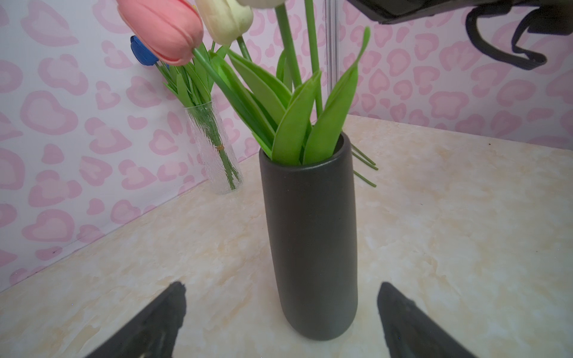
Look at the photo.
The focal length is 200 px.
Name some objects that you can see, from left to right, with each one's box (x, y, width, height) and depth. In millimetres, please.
- pink tulip: [118, 0, 86, 66]; 111 mm
- blue flower: [130, 36, 28, 30]; 331 mm
- clear glass vase: [186, 101, 57, 93]; 480 mm
- green flower stem: [193, 49, 80, 109]; 152 mm
- white tulip: [196, 0, 58, 45]; 131 mm
- dark gray vase: [259, 133, 99, 207]; 140 mm

